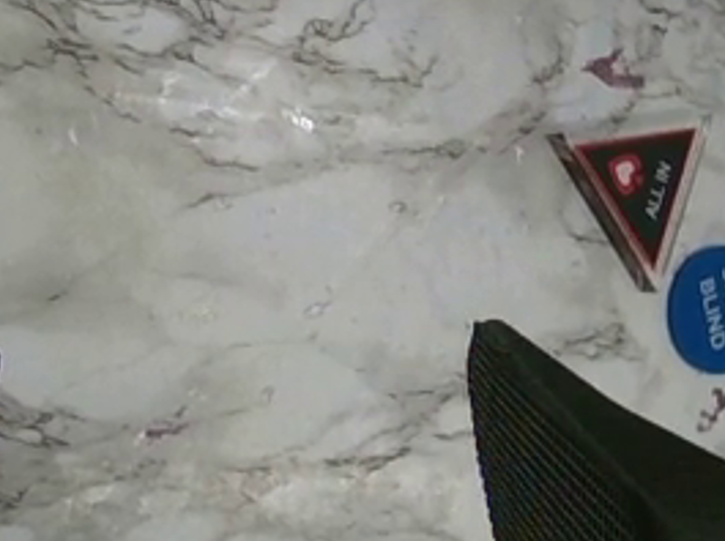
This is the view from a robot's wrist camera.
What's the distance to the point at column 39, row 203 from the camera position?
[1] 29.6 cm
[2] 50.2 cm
1
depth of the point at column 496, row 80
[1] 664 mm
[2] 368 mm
2
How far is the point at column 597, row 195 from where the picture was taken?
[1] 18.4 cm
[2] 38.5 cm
2
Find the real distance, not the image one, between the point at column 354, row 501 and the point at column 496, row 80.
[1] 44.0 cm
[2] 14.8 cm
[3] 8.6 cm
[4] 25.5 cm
2
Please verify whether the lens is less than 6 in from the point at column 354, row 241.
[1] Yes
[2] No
2
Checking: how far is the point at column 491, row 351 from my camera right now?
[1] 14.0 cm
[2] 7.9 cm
1
